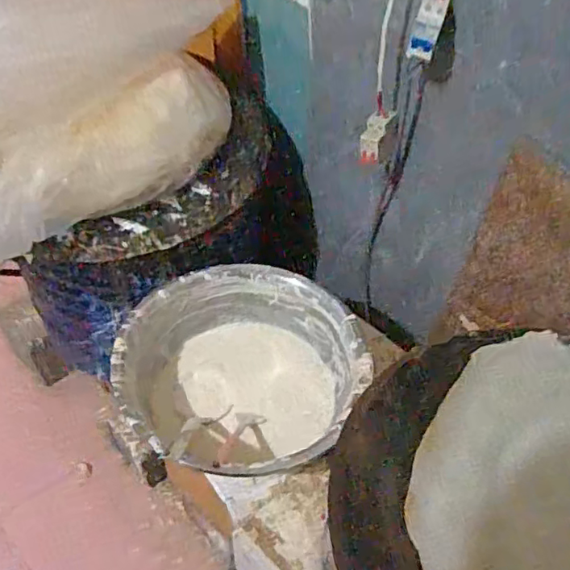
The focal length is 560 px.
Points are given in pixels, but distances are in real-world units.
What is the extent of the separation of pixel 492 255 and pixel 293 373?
0.406m

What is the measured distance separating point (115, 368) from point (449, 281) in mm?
625

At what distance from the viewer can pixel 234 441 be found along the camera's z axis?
832mm

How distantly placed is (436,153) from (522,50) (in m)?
0.209

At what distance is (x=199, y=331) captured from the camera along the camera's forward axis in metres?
1.019

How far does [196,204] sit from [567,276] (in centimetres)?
62.3

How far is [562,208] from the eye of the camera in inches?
36.01

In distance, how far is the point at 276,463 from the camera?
744 millimetres

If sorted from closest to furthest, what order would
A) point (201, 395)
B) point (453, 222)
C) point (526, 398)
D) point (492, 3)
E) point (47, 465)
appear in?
1. point (526, 398)
2. point (492, 3)
3. point (201, 395)
4. point (453, 222)
5. point (47, 465)

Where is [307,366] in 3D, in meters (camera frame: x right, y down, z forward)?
(0.040, 0.154, 0.969)

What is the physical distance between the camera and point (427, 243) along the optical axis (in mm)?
1088

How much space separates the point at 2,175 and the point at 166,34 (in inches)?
15.37

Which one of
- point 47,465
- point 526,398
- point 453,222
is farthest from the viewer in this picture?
point 47,465

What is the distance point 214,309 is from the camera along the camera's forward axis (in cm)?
100.9

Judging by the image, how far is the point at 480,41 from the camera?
882 millimetres

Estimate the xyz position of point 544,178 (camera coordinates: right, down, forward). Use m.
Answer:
(0.407, -0.151, 0.918)

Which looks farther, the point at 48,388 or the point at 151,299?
the point at 48,388

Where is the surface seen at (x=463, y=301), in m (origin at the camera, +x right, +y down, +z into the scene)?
(0.332, 0.043, 1.043)

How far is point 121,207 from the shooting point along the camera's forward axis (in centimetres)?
93.1

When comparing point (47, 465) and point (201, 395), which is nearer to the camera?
point (201, 395)

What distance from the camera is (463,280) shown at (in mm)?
1043

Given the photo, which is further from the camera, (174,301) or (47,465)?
(47,465)

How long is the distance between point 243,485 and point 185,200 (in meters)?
0.484
